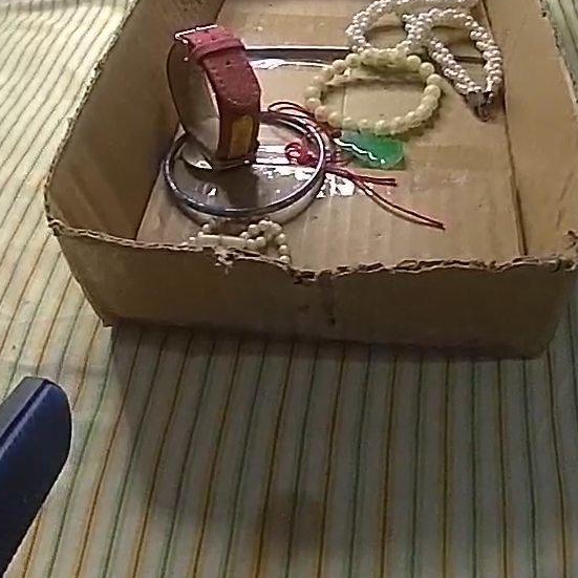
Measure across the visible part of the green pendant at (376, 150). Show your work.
Real size ≈ 2.7 cm
Edges: (342, 146), (404, 155)
Size in the image = √((404 - 342)² + (155 - 146)²) = 63 px
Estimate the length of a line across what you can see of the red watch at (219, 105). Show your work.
Real size ≈ 5.7 cm
Edges: (197, 27), (236, 163)
Size in the image = √((236 - 197)² + (163 - 27)²) = 141 px
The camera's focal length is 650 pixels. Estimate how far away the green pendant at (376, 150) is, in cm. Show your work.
Distance = focal length · real size / size in the image = 650 · 2.7 / 63 = 27.9 cm
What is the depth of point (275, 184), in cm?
26.7
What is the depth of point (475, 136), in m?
0.288
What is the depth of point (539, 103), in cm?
25.1
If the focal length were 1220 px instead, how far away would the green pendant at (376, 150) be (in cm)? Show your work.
Distance = focal length · real size / size in the image = 1220 · 2.7 / 63 = 52.3 cm
